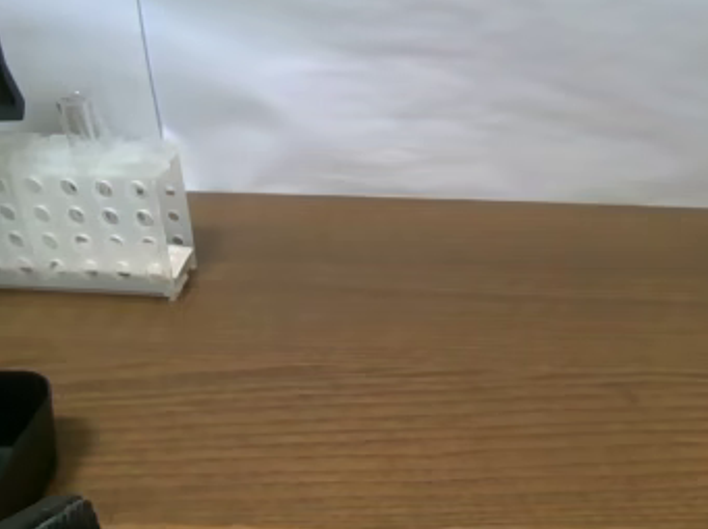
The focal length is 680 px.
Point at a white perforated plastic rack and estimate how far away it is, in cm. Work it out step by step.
Position in the image: (23, 210)
Endpoints: (28, 286), (33, 135)
Size in the image = √((33 − 28)² + (286 − 135)²) = 151 px
True size ≈ 10.1 cm
Depth = focal length × true size ÷ size in the image = 680 × 10.1 ÷ 151 = 45.5 cm
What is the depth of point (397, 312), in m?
0.461
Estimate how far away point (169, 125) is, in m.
0.586
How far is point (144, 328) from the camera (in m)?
0.434
